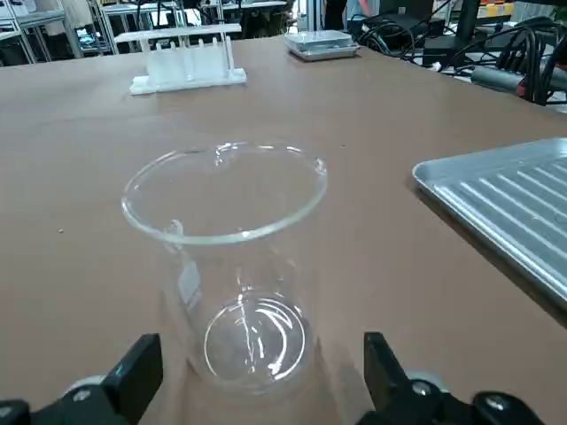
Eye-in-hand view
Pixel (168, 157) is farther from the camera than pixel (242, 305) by 7 inches.
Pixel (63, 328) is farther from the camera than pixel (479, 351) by 1 inch.
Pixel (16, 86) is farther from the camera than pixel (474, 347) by 24 inches.
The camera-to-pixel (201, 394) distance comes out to 6 inches.
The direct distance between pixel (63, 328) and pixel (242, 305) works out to 4 inches.
